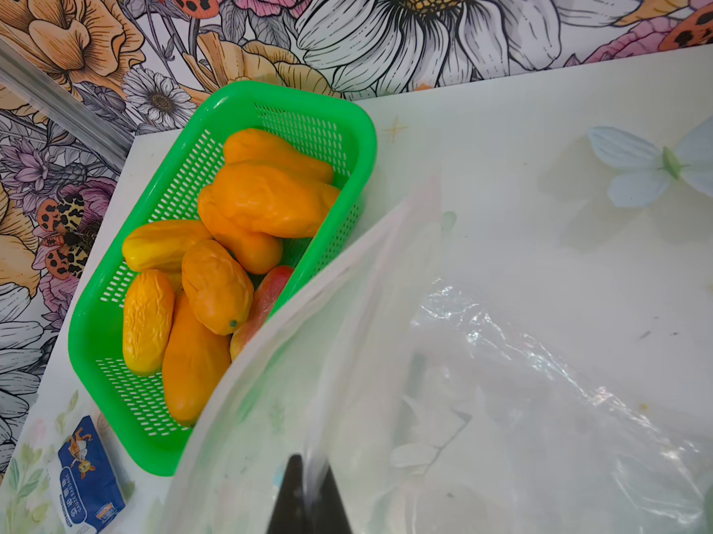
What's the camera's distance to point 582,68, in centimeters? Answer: Roughly 38.4 cm
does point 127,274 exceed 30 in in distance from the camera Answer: No
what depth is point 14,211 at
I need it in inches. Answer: Roughly 17.9 in
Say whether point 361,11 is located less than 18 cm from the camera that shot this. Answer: No
